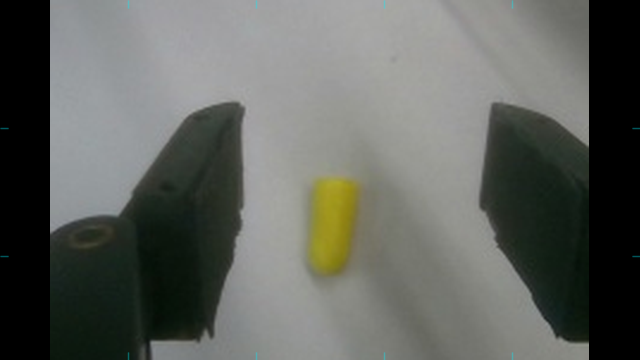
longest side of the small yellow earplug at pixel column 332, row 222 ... 1 inch
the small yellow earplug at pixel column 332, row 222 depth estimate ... 5 inches
